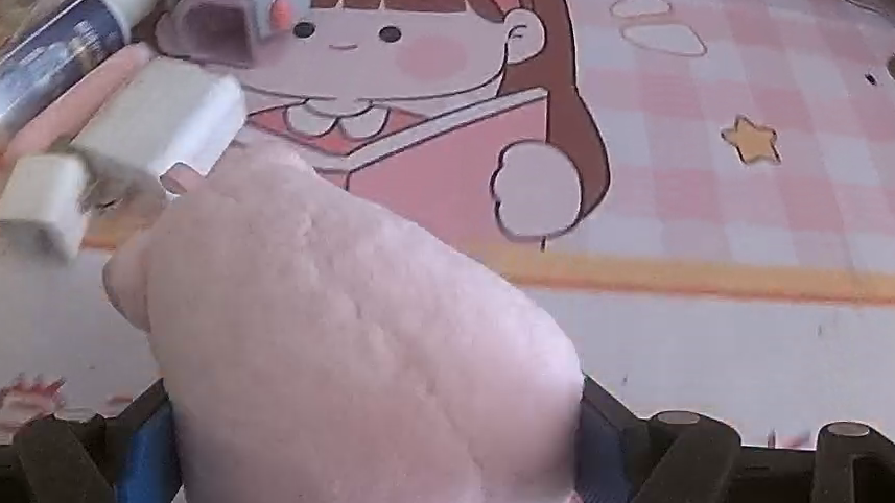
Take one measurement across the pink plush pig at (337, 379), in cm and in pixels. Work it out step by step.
True span ≈ 5.8 cm
Edges: (178, 439), (536, 305)
Span in pixels = √((536 − 178)² + (439 − 305)²) = 382 px
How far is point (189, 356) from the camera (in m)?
0.11
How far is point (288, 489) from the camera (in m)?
0.10
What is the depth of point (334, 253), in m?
0.12
